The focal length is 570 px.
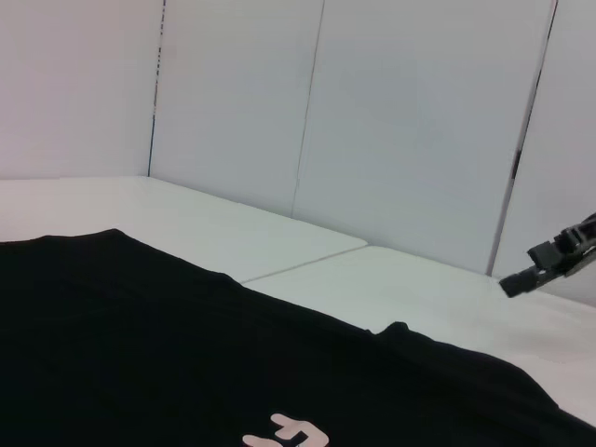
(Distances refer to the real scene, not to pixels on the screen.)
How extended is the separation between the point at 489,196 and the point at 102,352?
65.7 centimetres

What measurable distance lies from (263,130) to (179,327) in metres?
0.654

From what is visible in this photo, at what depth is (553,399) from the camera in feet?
1.654

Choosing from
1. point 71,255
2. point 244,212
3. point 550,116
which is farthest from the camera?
point 244,212

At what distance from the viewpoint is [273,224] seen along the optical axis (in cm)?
100.6

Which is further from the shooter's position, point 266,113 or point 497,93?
point 266,113

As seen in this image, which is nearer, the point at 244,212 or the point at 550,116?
the point at 550,116

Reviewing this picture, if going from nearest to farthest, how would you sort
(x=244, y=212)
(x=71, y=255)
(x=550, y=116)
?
(x=71, y=255)
(x=550, y=116)
(x=244, y=212)

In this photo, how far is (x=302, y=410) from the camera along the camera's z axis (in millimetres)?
417

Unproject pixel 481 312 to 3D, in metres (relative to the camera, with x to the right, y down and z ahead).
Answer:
(0.238, 0.107, 0.714)

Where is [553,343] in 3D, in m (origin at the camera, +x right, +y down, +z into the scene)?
(0.295, 0.131, 0.645)

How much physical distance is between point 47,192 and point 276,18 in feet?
1.698

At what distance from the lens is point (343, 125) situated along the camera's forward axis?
40.19 inches

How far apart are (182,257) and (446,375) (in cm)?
38.4

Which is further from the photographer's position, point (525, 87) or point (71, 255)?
point (525, 87)

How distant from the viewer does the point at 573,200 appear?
2.754 feet

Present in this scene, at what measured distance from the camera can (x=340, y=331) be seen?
55.5 cm

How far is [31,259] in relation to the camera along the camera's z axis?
0.634 m

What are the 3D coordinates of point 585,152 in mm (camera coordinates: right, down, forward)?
(422, -108, 824)

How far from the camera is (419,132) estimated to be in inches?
37.36

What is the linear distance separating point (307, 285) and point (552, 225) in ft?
1.327

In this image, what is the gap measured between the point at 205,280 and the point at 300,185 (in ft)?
1.538

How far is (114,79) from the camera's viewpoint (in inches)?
44.82
